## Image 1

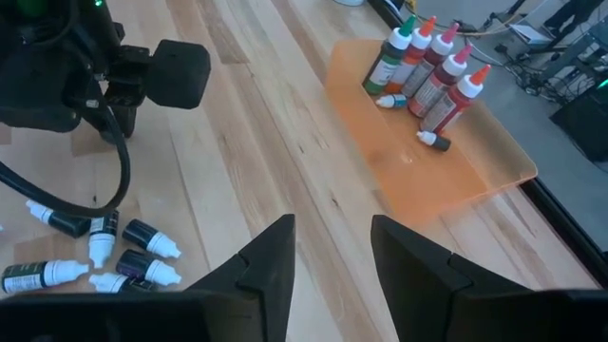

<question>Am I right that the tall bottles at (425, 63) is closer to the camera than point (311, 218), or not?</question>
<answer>no</answer>
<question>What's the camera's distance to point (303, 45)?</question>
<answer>about 49.0 centimeters</answer>
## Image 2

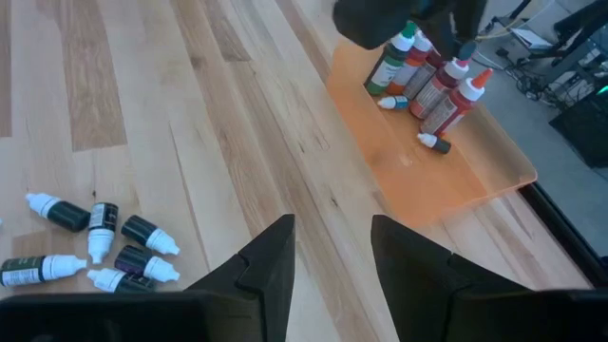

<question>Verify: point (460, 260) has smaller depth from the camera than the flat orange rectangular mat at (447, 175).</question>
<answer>yes</answer>
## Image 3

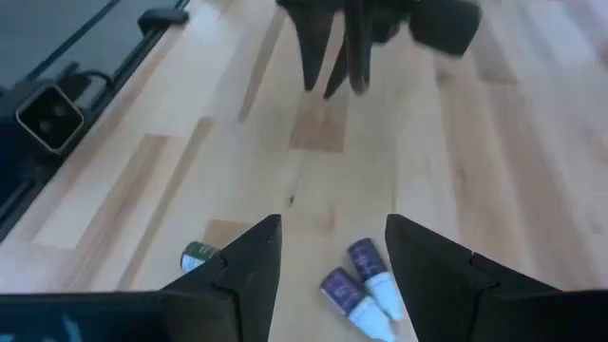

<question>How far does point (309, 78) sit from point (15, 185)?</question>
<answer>about 25.3 centimeters</answer>
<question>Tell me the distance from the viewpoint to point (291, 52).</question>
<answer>about 34.9 centimeters</answer>
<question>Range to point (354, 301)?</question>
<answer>about 17.3 centimeters</answer>
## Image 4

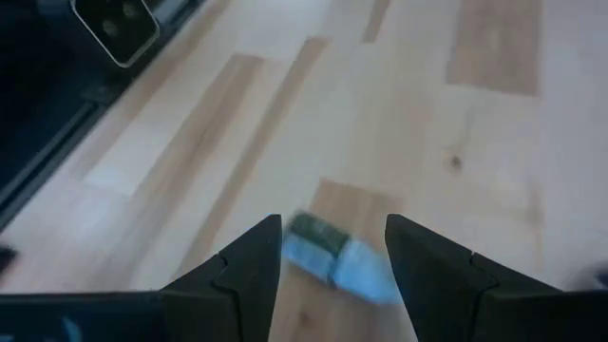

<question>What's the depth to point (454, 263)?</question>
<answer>about 6.8 centimeters</answer>
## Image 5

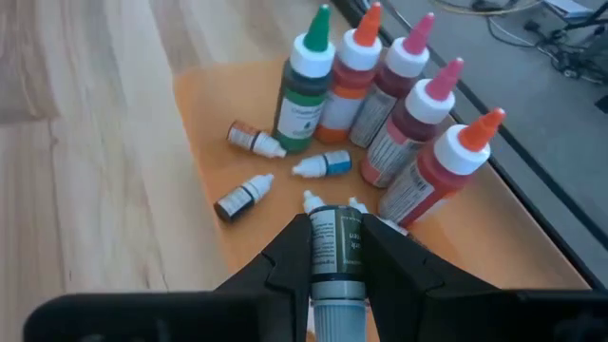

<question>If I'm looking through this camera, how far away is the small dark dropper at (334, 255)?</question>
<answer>about 8.9 centimeters</answer>
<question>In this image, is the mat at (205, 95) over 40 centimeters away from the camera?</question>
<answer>no</answer>
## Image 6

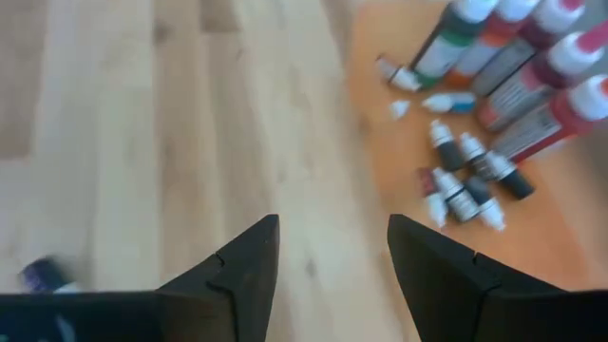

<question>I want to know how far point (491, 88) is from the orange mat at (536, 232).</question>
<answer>about 14.1 centimeters</answer>
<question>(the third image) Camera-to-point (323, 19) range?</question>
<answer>about 24.1 centimeters</answer>
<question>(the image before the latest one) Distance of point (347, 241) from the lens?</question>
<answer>about 9.1 centimeters</answer>
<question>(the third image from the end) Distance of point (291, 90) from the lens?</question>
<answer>about 17.7 centimeters</answer>
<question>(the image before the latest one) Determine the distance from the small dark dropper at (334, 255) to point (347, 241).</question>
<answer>about 0.6 centimeters</answer>
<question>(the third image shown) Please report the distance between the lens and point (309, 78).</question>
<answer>about 26.8 centimeters</answer>
